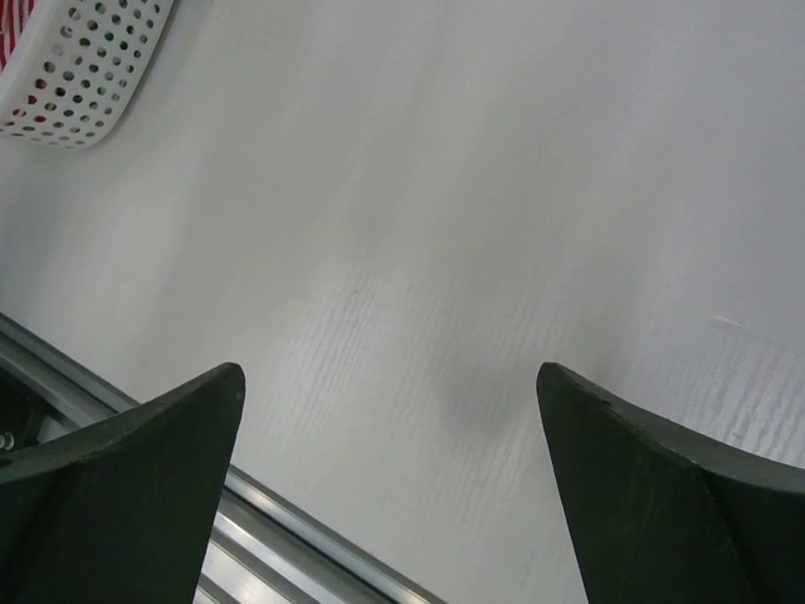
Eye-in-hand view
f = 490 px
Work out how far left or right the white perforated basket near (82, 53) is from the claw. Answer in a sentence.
It's 19.4 centimeters left.

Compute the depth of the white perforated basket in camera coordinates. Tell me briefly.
Looks like 30.1 centimeters.

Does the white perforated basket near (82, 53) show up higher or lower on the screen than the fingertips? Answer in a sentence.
The white perforated basket near (82, 53) is higher in the 2D image.

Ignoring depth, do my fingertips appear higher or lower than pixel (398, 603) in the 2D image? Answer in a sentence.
In the 2D image, the fingertips appear higher than pixel (398, 603).

